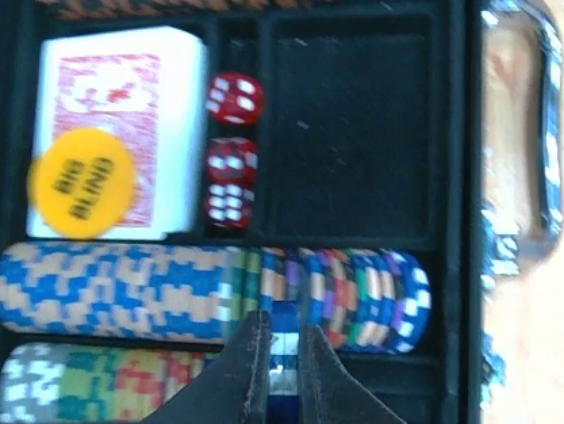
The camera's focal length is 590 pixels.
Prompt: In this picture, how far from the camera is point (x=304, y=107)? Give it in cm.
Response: 26.9 cm

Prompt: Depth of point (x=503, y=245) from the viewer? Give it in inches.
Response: 8.6 in

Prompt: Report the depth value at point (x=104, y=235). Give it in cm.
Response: 25.0 cm

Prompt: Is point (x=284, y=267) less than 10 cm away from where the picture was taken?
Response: no

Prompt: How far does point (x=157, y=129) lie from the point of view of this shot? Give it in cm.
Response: 25.6 cm

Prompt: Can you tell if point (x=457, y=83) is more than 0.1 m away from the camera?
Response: yes

